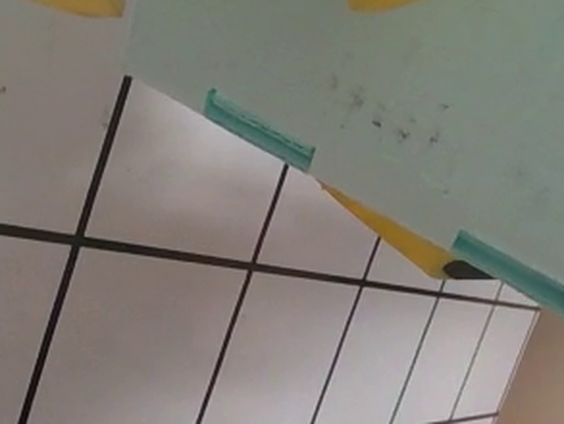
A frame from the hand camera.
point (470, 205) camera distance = 0.108 m
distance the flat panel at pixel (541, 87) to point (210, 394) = 0.283 m
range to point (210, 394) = 0.354 m
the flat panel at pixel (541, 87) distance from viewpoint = 0.097 m
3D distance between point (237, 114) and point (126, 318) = 0.194 m
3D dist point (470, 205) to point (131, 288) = 0.208 m
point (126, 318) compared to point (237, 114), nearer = point (237, 114)
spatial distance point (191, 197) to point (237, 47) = 0.193 m
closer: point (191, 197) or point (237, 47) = point (237, 47)
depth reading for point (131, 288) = 0.295 m
